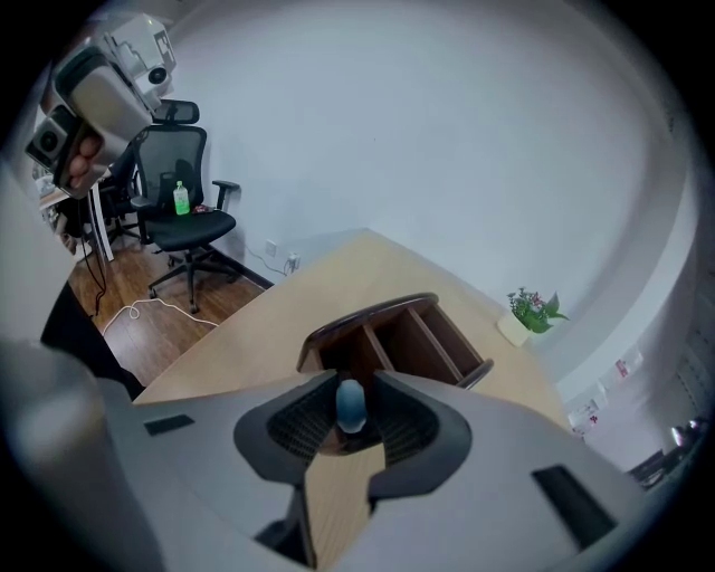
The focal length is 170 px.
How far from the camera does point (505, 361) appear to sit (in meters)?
0.366

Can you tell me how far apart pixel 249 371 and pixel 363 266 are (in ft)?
1.236

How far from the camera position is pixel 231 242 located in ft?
3.688

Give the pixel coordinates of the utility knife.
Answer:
[349, 403]

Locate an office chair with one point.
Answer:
[184, 222]

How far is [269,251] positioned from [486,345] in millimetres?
1238

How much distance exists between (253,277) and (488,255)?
1528mm

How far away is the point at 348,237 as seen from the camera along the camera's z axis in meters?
0.858

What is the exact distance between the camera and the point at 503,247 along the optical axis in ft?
2.063

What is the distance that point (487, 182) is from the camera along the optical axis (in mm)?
532

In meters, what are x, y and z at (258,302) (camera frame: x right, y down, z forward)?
(-0.155, 0.020, 0.249)

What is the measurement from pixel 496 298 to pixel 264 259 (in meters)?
1.483

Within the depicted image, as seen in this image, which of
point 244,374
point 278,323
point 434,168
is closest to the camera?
point 244,374

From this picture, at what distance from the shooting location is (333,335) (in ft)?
0.576

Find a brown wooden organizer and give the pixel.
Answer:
(394,334)

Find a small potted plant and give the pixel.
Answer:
(532, 311)

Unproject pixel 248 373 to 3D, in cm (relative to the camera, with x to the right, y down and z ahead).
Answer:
(-12.3, 9.7, 16.4)

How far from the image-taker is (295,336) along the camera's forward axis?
0.228 m

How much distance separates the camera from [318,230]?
2.919 feet

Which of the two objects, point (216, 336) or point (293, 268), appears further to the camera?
point (293, 268)

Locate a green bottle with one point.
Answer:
[180, 199]

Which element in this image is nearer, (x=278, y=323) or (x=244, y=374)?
(x=244, y=374)
